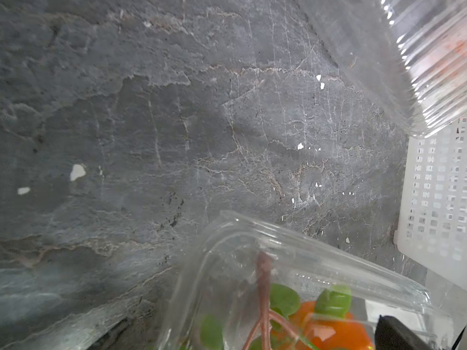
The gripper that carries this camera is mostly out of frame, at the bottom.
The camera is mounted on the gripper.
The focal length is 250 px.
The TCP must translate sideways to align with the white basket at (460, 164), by 23.2 cm to the right.
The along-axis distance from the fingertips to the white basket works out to 20.4 cm.
